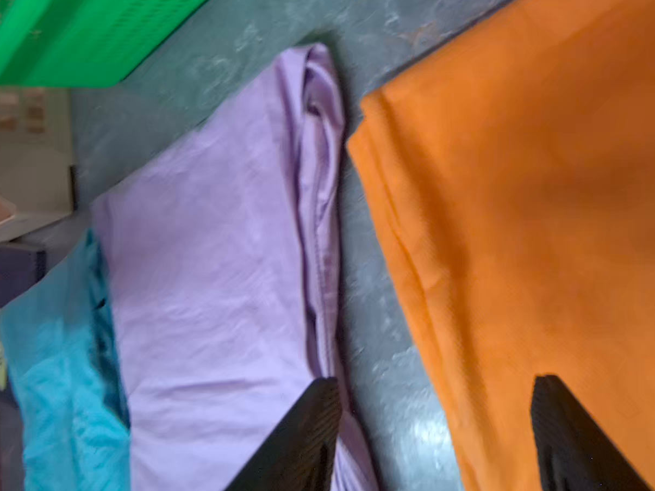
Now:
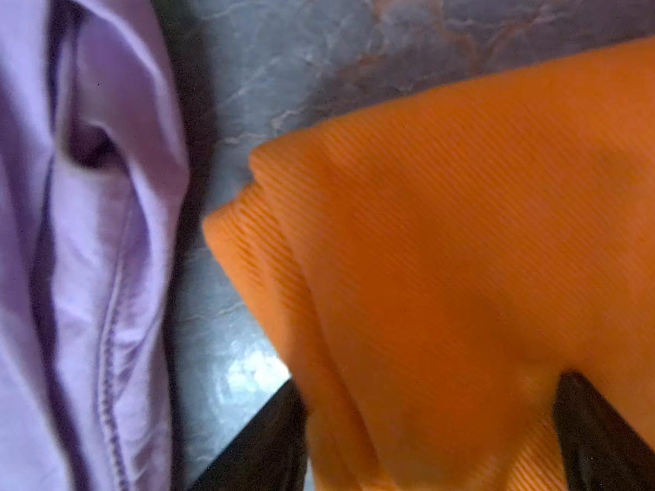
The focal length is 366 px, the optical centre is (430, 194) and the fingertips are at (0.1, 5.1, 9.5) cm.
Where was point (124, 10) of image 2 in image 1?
[325, 67]
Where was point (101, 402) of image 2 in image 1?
[312, 225]
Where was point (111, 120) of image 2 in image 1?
[319, 103]
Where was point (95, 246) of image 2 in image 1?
[314, 149]
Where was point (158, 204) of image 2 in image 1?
[333, 133]
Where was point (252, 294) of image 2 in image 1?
[362, 168]
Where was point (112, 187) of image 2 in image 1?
[319, 122]
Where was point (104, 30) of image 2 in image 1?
[318, 76]
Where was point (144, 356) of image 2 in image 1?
[328, 210]
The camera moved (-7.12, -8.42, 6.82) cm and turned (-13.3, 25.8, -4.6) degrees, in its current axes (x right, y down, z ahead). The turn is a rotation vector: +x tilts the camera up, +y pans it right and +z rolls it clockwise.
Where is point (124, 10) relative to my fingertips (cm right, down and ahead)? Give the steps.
Match in image 1: (325, 67)
Lens distortion: small, but non-square pixels can throw off triangulation
Estimated depth ≈ 7.9 cm
Right of the camera ≈ -6.6 cm
Down from the camera ≈ -3.7 cm
Offset = (right, down, depth) − fingertips = (-6.6, -3.7, 7.9) − (0.1, 5.1, 9.5) = (-6.7, -8.8, -1.6) cm
Between the fingers? no
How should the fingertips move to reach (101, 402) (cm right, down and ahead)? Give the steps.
Match in image 1: (312, 225)
Lens distortion: small
With the camera's turn undone = (312, 225) rotated by (13.3, -25.8, 4.6) degrees = (78, 113)
Disparity in y = 113 − 402 = -289 px
Pixels from centre = 113 − 194 = -81 px
Depth = (focal length × move down − pixels from centre × move ahead) ÷ disparity = (366 × (-8.42) − (-81) × 6.82) ÷ (-289) = (-3081.72 − (-552.42)) ÷ (-289) = -2529.3 ÷ (-289) = 8.8 cm
Right of the camera ≈ -7.9 cm
Down from the camera ≈ 4.7 cm
Offset = (right, down, depth) − fingertips = (-7.9, 4.7, 8.8) − (0.1, 5.1, 9.5) = (-8.0, -0.4, -0.7) cm
Between the fingers? no
